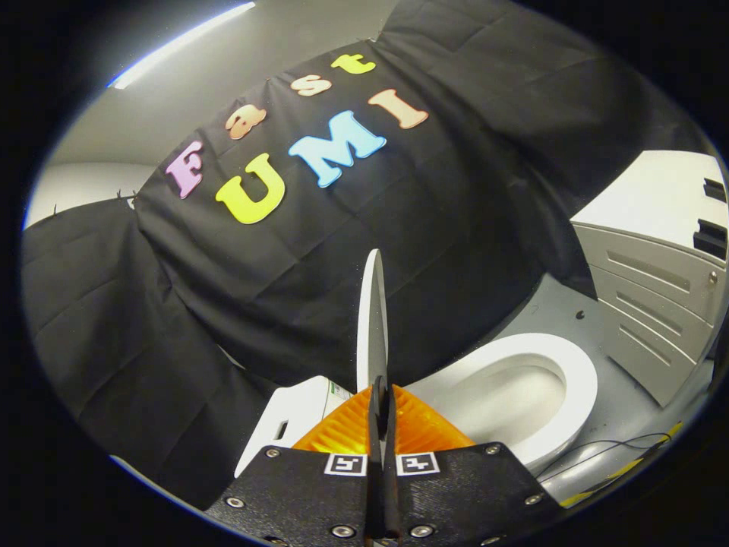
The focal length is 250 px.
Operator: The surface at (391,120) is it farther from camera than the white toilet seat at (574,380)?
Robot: Yes
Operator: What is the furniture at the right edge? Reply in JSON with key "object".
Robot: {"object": "white cabinet with drawers"}
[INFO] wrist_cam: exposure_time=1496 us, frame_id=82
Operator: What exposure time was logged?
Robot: The logged exposure time was 1496 us.
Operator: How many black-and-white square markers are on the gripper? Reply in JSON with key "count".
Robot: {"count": 2}
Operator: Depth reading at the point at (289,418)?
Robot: 16.9 inches
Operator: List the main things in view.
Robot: Toilet, drawer cabinet, colourful letters, black cloth, ceiling light, gripper, white box
